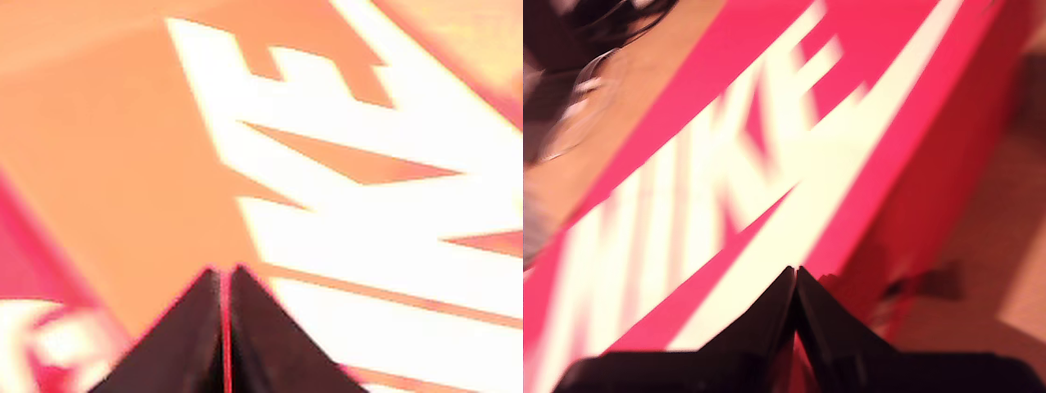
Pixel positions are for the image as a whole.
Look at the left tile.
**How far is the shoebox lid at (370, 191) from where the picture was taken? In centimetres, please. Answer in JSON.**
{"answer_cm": 30.9}

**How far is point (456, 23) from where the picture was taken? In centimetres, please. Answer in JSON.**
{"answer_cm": 59.2}

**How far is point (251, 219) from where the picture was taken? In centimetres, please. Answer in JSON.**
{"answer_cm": 28.2}

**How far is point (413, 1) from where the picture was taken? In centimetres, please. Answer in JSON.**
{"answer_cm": 59.1}

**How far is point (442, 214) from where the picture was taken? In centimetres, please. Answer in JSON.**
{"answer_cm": 31.4}

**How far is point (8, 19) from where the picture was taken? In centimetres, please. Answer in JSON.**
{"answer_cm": 29.1}

